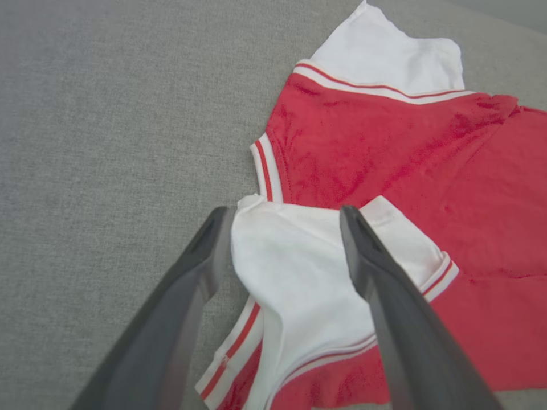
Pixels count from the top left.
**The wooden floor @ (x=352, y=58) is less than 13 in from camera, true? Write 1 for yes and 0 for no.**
This photo doesn't show any wooden floor.

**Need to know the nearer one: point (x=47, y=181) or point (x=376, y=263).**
point (x=376, y=263)

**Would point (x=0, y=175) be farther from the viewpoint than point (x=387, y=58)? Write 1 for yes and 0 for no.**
0

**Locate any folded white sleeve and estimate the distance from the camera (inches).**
(x=297, y=261), 6.1 in

